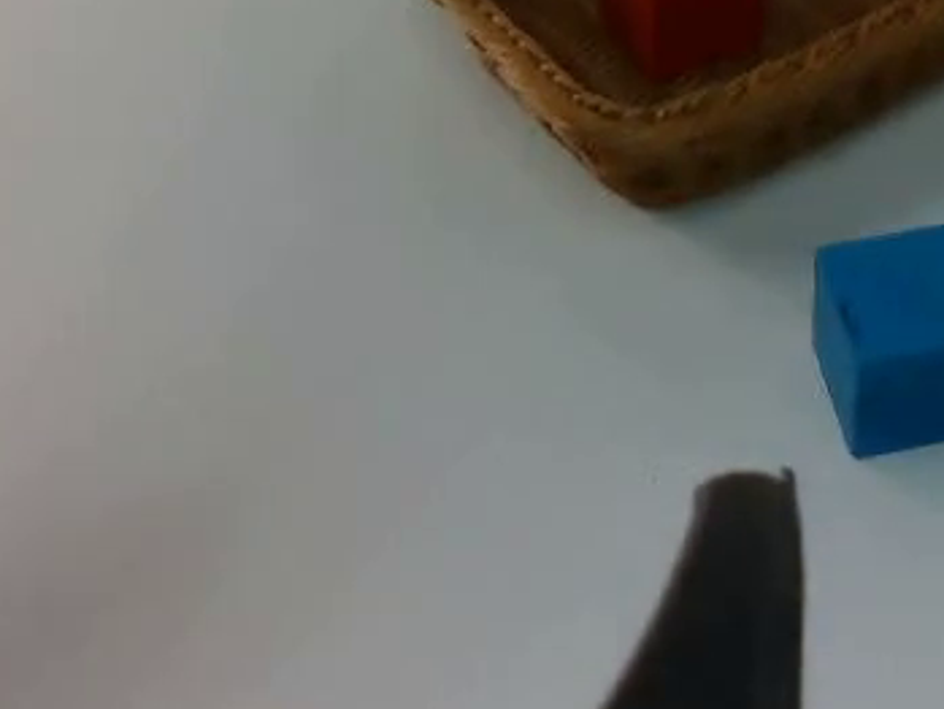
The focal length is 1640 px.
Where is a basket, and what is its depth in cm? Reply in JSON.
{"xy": [939, 1], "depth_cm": 59.2}
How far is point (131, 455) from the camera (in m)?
0.535
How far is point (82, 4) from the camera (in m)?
0.713
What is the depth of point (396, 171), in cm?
62.9
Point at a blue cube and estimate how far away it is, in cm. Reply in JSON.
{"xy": [910, 336], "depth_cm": 49.7}
